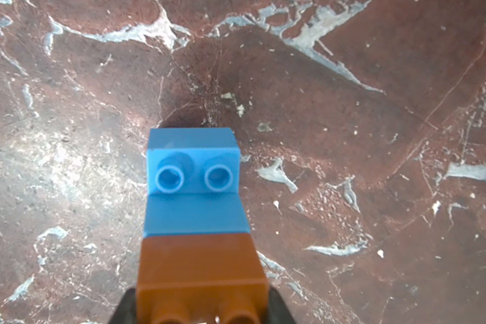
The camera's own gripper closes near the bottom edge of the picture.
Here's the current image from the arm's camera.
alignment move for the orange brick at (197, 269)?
left: 1 mm, then up: 19 mm

